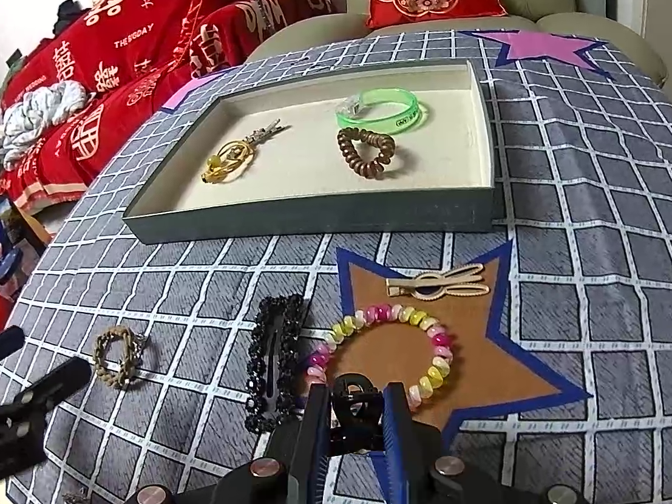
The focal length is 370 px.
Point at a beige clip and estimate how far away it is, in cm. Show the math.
Location: (462, 280)
Endpoints: (388, 294), (482, 278)
Size in the image = sqrt((482 - 388)^2 + (294 - 278)^2) = 95 px
Real size ≈ 5.4 cm
Depth = focal length * real size / size in the image = 370 * 5.4 / 95 = 21.0 cm
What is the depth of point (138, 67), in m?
1.348
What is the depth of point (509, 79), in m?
0.323
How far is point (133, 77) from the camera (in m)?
1.378
